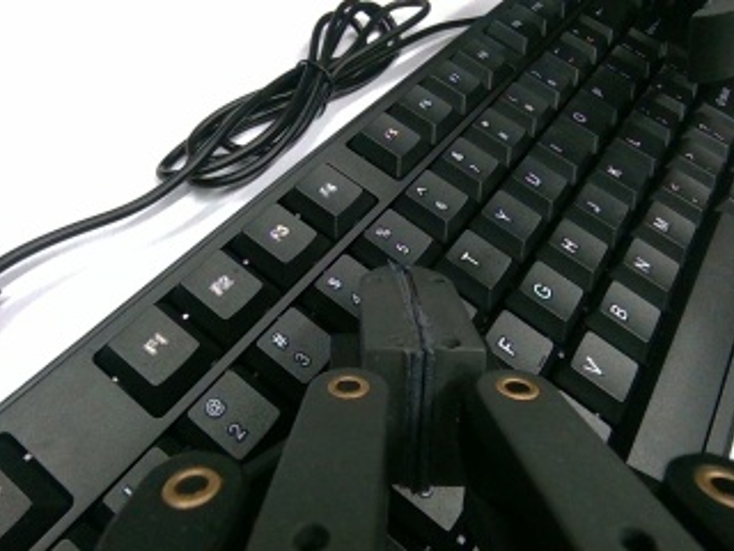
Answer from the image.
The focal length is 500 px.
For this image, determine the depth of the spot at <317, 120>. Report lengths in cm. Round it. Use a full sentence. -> Seen from the camera, the spot at <317, 120> lies at a depth of 17cm.
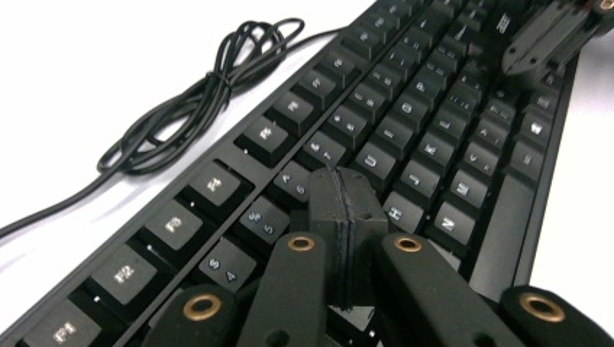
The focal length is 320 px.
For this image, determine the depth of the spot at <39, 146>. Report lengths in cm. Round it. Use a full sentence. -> Seen from the camera, the spot at <39, 146> lies at a depth of 13cm.
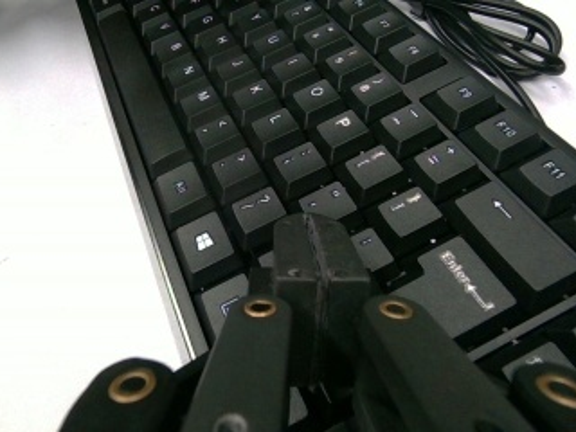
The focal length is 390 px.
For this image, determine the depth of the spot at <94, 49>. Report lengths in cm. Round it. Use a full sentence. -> Seen from the camera, the spot at <94, 49> lies at a depth of 19cm.
